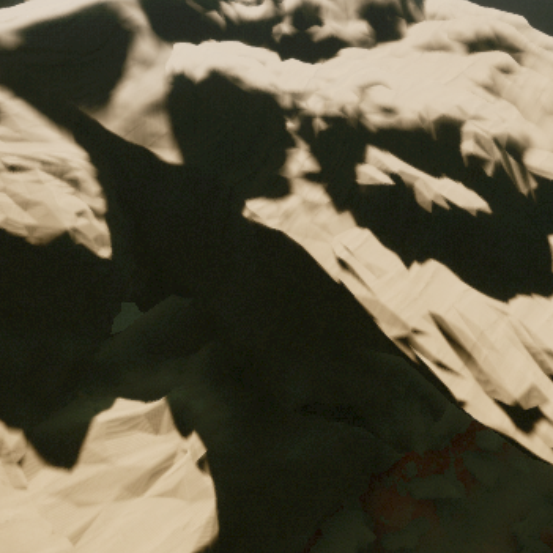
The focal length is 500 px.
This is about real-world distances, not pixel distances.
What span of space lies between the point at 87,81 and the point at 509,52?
20811mm

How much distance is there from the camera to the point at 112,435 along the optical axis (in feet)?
64.0

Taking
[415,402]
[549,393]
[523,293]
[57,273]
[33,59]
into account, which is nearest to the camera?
[549,393]

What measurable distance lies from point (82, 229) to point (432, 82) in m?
15.9

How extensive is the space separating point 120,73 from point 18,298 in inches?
470

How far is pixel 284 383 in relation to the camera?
70.0ft

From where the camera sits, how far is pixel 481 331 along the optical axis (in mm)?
15612

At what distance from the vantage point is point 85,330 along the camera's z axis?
2214 cm

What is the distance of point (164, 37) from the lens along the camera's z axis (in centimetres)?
2661

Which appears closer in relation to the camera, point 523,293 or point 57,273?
point 523,293

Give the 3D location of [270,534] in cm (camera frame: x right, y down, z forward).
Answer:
(-1, 955, 2070)

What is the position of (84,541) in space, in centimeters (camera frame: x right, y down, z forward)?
(-547, 770, 1739)

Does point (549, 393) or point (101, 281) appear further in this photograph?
point (101, 281)

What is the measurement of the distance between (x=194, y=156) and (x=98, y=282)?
6692 mm

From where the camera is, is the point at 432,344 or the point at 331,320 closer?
the point at 432,344

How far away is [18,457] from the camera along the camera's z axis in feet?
58.9

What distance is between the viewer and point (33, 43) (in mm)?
24411

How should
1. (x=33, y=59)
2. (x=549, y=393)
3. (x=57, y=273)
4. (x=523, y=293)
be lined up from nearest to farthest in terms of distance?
(x=549, y=393), (x=523, y=293), (x=57, y=273), (x=33, y=59)

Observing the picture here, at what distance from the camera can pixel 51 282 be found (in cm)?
2052

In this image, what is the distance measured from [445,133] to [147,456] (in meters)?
16.3

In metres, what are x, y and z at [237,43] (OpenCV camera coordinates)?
(-2.06, -12.60, 26.48)

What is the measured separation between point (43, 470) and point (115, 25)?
2025 cm

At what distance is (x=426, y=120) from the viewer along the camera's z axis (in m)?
19.5
